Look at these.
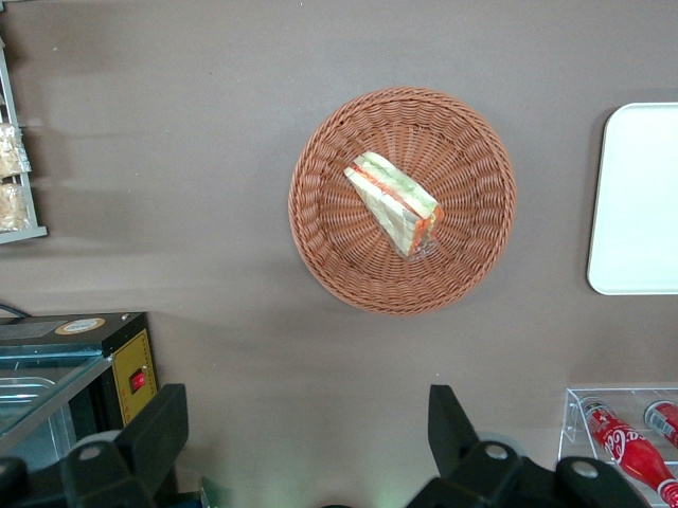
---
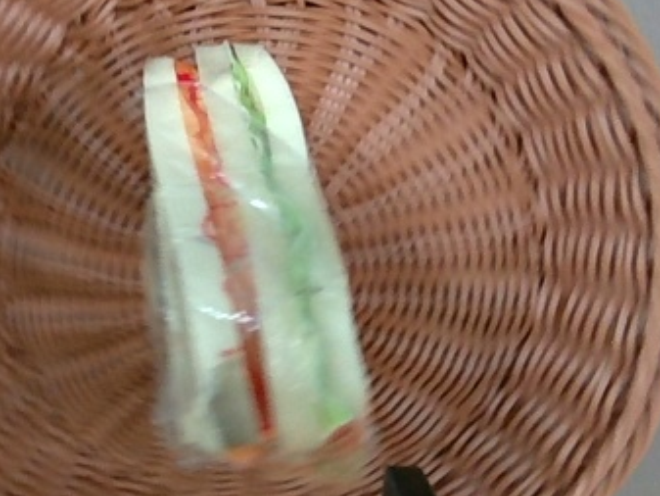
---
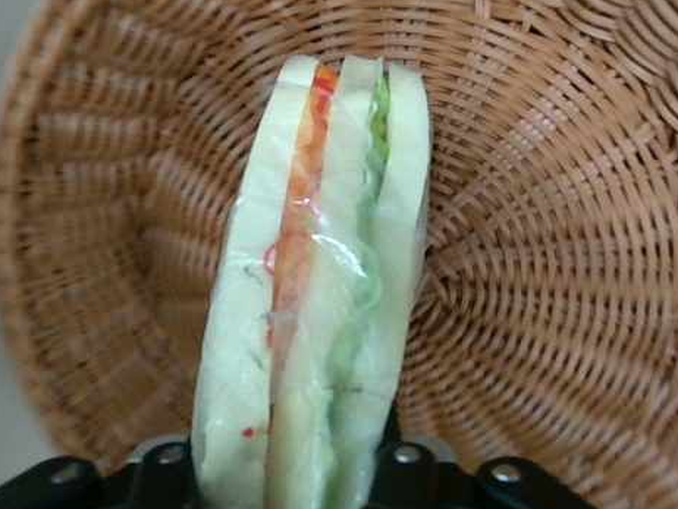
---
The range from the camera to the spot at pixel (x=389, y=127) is 139 mm.
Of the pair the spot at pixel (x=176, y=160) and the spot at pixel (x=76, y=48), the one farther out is the spot at pixel (x=176, y=160).
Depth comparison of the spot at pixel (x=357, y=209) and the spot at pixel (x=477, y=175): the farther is the spot at pixel (x=477, y=175).
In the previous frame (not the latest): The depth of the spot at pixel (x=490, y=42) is 272 mm.
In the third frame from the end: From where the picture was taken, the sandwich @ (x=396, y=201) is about 478 mm away.
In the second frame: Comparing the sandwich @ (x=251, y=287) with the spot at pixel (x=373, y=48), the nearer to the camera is the sandwich @ (x=251, y=287).
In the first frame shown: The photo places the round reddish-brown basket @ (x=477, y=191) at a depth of 565 mm.
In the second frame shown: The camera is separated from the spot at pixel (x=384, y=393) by 317 mm.
